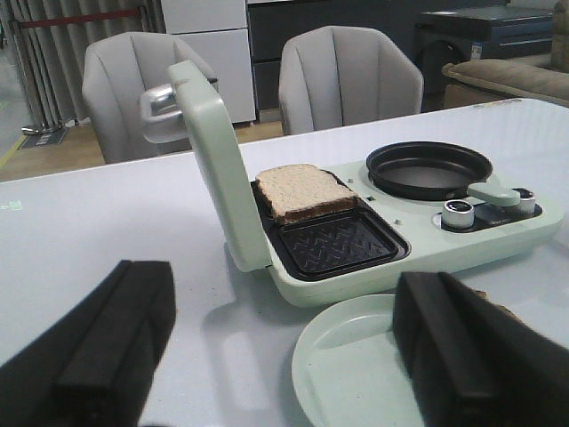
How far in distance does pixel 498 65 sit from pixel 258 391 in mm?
1733

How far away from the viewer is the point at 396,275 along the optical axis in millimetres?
444

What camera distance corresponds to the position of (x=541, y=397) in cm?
6.5

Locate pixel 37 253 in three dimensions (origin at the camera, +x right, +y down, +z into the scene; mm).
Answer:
(-345, 83, 613)

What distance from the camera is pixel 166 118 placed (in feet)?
1.20

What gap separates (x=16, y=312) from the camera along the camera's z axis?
504 millimetres

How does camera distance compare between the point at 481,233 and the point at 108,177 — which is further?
the point at 108,177

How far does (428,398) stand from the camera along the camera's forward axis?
85 mm

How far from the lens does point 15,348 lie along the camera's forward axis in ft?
1.49

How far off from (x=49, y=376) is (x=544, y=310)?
49.6 centimetres

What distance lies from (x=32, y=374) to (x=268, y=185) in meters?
0.52

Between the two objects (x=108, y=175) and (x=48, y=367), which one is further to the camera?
(x=108, y=175)

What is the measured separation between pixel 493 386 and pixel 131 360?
6.3 cm

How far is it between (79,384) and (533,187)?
0.76 m

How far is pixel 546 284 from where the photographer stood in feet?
1.60

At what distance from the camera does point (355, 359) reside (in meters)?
0.40

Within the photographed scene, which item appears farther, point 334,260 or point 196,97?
point 334,260

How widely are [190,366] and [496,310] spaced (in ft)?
1.26

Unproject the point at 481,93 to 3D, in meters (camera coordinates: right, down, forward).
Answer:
(0.781, -0.398, 1.751)

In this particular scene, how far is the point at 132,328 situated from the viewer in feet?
0.27

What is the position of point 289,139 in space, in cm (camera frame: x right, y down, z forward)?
(0.9, -12.1, 96.3)

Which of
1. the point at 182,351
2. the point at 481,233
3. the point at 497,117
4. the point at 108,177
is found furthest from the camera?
the point at 497,117

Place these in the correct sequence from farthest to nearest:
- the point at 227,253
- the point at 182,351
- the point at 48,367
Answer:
the point at 227,253
the point at 182,351
the point at 48,367
